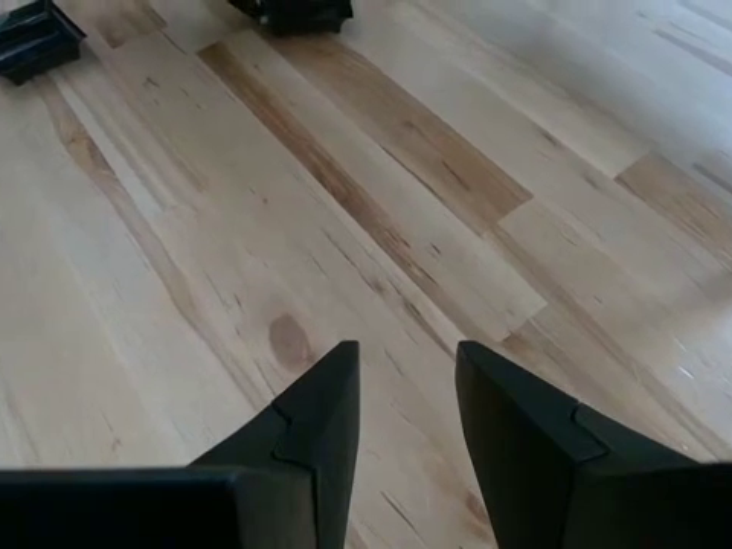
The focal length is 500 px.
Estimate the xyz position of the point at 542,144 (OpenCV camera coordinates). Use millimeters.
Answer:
(104, -77, 291)

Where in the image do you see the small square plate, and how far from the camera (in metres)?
(17,38), 0.321 metres

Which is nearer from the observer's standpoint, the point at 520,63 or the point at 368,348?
the point at 368,348

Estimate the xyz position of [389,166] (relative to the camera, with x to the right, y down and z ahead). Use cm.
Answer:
(1.3, -6.1, 28.2)

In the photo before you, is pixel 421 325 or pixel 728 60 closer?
pixel 421 325

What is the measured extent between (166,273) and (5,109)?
17.8 cm

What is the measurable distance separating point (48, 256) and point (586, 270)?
0.900ft

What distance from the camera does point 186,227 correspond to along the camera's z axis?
26.1 centimetres

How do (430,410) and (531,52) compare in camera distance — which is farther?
(531,52)

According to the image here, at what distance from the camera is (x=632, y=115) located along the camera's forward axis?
303mm

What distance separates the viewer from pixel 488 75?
1.058 ft

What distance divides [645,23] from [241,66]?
0.288 metres

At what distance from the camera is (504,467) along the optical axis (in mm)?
79

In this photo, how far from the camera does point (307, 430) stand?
6.6cm

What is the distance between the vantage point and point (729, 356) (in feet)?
0.730

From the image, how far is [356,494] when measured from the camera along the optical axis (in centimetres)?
19.4

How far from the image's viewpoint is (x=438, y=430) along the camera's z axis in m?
0.207

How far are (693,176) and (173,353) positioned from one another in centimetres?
29.3
